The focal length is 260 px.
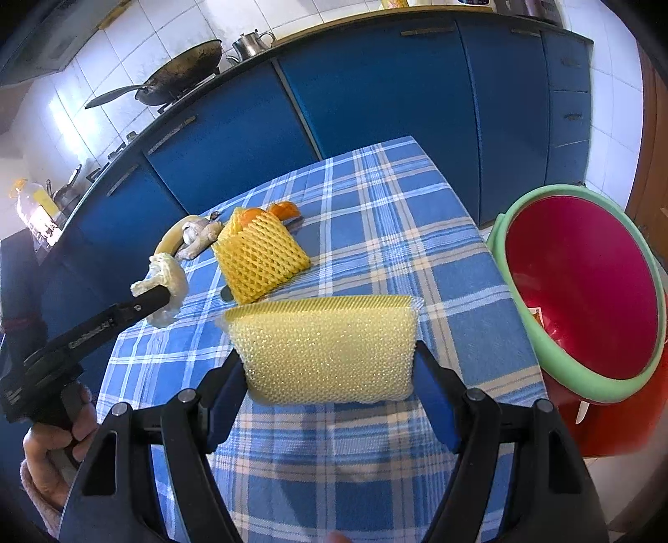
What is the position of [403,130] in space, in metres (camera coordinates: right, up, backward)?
(0.177, 0.366, -0.553)

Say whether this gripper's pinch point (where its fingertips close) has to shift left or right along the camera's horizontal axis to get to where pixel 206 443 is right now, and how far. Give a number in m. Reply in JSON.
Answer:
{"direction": "left", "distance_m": 0.038}

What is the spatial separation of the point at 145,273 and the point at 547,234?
1.010 metres

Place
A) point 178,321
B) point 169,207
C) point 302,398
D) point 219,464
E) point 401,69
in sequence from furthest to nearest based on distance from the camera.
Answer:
point 169,207 > point 401,69 > point 178,321 > point 219,464 > point 302,398

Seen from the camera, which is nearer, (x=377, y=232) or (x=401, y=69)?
(x=377, y=232)

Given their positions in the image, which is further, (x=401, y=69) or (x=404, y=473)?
(x=401, y=69)

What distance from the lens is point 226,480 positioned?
13.8 centimetres

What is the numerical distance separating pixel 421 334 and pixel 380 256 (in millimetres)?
85

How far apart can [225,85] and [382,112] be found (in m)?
0.367

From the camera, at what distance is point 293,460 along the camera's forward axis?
0.457ft

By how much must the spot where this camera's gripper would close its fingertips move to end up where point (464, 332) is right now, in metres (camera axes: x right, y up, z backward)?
(0.089, -0.002, -0.027)

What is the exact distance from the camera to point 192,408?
6.4 cm

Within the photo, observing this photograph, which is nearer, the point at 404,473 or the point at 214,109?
the point at 404,473

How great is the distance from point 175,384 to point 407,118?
27.22 inches

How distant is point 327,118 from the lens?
50.7 cm

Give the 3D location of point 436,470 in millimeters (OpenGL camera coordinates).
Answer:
(60, -111, -107)

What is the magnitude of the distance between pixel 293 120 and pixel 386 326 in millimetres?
557

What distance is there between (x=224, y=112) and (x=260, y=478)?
62.5 centimetres

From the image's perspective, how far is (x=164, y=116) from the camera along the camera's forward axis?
15.83 inches

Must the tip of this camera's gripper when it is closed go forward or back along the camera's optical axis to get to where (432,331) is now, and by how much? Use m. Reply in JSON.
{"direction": "forward", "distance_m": 0.037}

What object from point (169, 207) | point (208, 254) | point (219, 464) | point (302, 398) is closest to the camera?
point (302, 398)

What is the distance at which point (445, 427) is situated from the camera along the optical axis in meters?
0.064

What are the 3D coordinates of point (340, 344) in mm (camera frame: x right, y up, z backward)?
(3, -27, -98)

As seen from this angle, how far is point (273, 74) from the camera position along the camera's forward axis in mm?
411

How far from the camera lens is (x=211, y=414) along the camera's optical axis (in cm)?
6.4

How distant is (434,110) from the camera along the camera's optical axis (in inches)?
20.39

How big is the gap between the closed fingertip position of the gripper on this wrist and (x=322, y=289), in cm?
10.3
